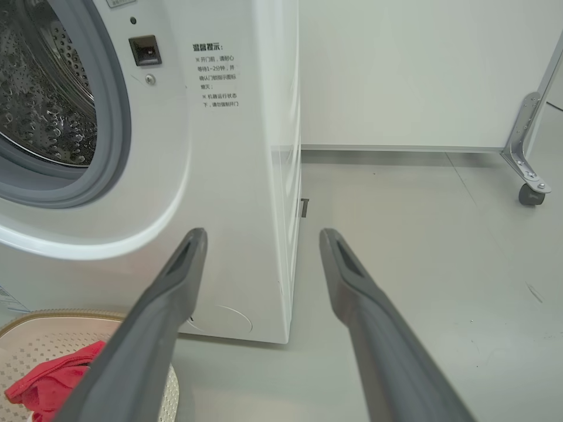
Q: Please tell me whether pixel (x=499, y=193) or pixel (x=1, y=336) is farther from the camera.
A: Pixel (x=499, y=193).
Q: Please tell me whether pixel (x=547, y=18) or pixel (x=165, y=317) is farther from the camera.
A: Pixel (x=547, y=18).
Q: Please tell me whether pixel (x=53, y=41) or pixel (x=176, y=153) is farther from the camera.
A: Pixel (x=53, y=41).
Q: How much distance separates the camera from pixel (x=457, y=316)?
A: ~21.1 inches.
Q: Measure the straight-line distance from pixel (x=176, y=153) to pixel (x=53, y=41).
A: ~22.0 inches.
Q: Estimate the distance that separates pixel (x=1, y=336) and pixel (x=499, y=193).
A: ~43.7 inches.
